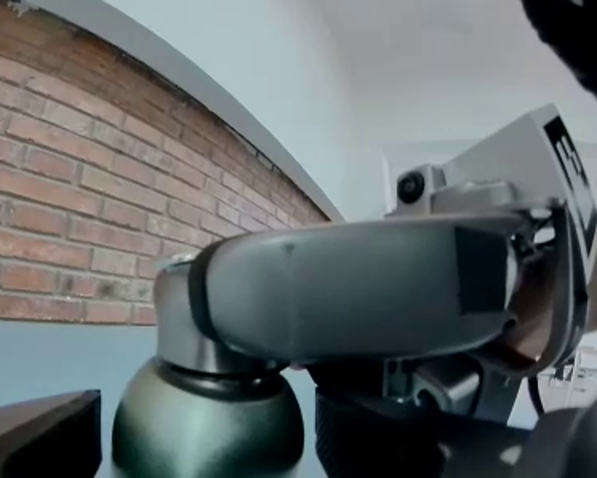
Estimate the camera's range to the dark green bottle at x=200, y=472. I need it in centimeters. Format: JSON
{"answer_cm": 5.8}
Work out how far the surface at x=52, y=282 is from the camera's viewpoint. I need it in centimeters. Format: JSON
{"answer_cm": 29.3}
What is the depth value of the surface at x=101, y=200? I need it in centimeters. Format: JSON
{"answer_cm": 40.1}
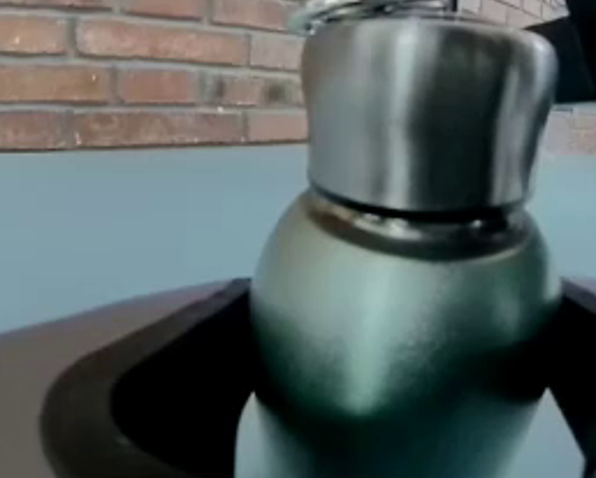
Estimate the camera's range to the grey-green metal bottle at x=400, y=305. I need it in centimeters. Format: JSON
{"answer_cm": 8.0}
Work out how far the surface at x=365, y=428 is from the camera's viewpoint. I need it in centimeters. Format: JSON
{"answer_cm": 9.0}
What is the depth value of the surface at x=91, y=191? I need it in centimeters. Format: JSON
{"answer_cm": 34.9}
